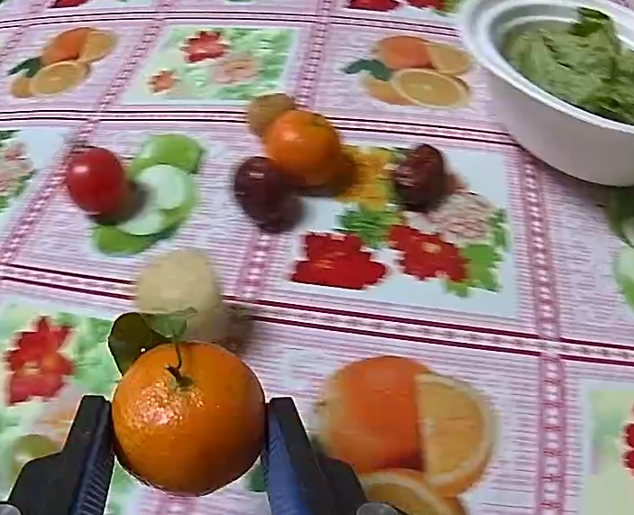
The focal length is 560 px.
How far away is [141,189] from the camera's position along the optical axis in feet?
0.868

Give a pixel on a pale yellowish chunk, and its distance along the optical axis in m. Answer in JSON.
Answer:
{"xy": [179, 292], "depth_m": 0.184}

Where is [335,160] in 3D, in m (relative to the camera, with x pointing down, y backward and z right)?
(-0.043, -0.249, 0.009)

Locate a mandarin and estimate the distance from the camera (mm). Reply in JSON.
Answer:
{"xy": [186, 416], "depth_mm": 102}

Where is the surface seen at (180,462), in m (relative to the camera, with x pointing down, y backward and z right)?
(0.040, -0.101, -0.025)

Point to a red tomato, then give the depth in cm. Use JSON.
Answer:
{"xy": [96, 179], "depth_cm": 23.9}

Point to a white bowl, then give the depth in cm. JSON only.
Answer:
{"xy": [602, 141], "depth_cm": 21.1}

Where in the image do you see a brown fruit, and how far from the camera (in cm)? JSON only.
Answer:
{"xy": [264, 109], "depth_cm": 26.7}

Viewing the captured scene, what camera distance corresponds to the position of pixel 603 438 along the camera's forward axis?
0.176 meters

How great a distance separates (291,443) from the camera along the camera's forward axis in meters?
0.102

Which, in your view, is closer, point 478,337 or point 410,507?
point 410,507

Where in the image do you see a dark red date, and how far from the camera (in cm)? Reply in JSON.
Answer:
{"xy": [419, 175], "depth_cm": 24.3}

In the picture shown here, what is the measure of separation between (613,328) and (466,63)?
0.196 metres

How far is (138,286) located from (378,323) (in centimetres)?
9.1

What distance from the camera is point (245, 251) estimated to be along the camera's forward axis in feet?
0.778

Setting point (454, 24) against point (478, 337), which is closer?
point (478, 337)

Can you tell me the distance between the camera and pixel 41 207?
25.9cm

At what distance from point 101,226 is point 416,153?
0.151m

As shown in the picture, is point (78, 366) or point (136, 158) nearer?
point (78, 366)

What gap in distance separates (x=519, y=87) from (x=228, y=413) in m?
0.184

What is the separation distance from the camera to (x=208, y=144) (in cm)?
28.4

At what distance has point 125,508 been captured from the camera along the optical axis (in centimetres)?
16.2

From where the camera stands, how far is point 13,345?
20.3 centimetres
